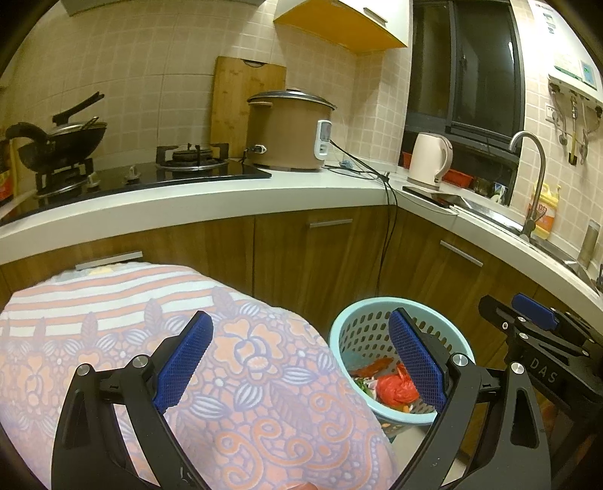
Locate a flower-patterned cloth with one point.
=> [151, 313]
Where in the image can you see the basket?
=> [361, 328]
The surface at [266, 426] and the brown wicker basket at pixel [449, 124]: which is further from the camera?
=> no brown wicker basket visible
camera to the surface at [321, 348] longer than camera to the surface at [379, 73]?
=> no
Quick one: depth of the surface at [300, 312]?
=> approx. 67.6 cm
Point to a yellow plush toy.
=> no yellow plush toy in view
